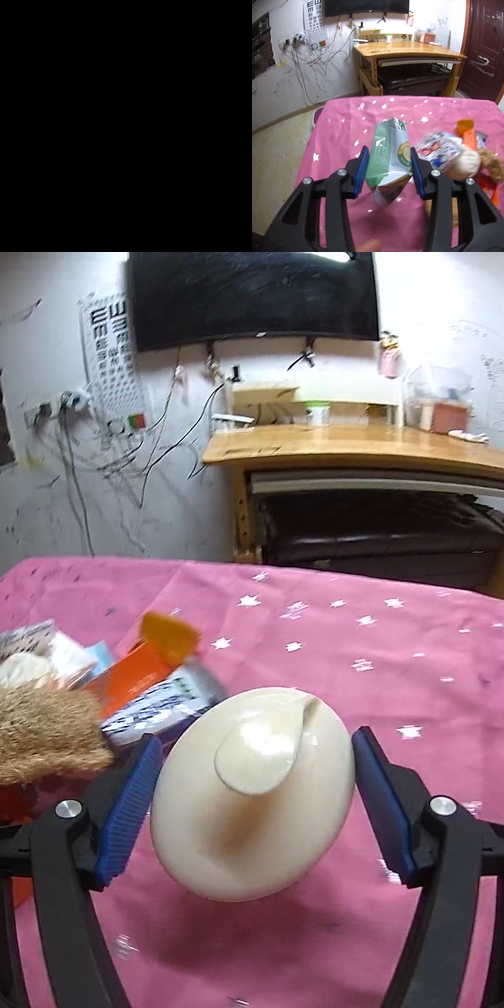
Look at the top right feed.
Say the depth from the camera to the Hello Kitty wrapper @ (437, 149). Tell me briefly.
I'd estimate 147 mm.

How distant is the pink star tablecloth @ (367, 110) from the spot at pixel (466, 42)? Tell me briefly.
About 1974 mm.

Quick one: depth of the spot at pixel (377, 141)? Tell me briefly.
About 123 mm from the camera.

